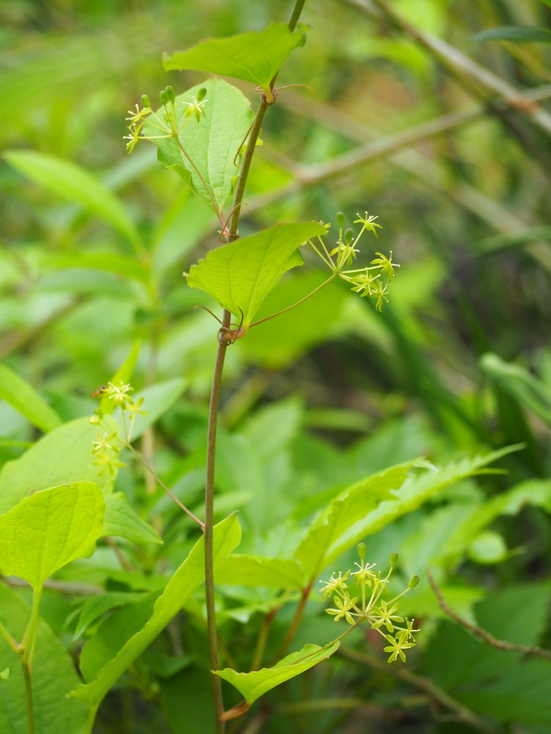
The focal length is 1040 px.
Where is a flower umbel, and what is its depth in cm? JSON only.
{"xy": [372, 605], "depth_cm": 27.0}
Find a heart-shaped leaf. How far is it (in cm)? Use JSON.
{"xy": [242, 55], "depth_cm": 25.4}
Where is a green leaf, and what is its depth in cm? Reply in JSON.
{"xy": [393, 506], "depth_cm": 33.3}
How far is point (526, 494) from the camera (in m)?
0.39
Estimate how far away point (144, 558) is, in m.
0.36
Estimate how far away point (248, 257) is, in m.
0.26
